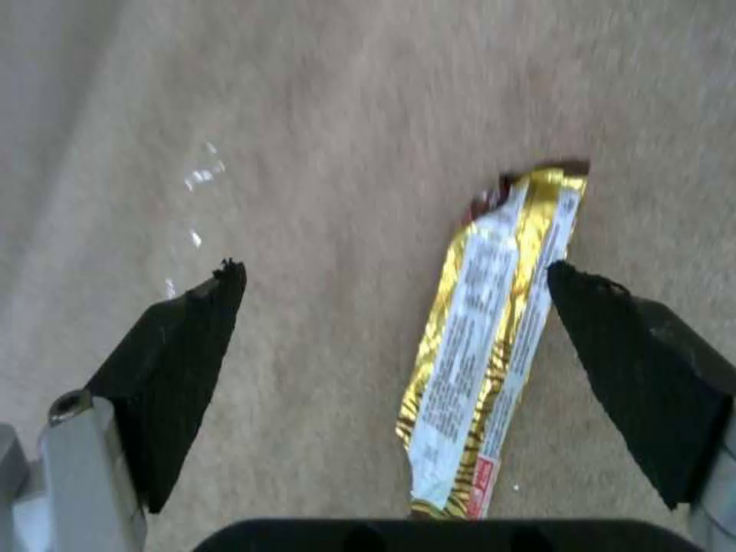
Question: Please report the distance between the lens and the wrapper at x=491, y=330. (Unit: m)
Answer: 0.232 m

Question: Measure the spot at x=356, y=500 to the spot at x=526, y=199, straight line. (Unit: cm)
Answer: 19.5 cm

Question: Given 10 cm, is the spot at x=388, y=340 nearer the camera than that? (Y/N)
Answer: N

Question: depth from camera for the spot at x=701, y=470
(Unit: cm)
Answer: 7.3 cm

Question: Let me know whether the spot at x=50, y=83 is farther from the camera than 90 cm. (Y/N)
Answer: N

